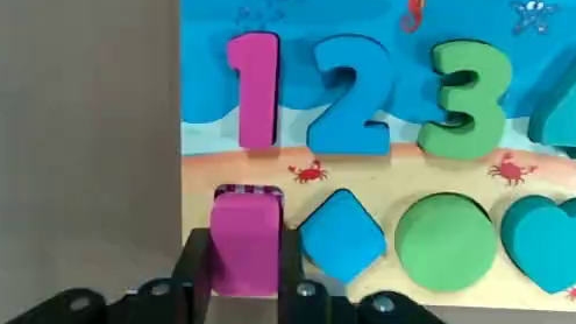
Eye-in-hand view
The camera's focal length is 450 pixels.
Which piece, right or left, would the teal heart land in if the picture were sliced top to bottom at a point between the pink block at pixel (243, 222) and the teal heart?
Right
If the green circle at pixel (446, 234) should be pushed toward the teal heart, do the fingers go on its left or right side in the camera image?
Left
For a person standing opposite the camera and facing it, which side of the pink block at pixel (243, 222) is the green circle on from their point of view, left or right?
Left
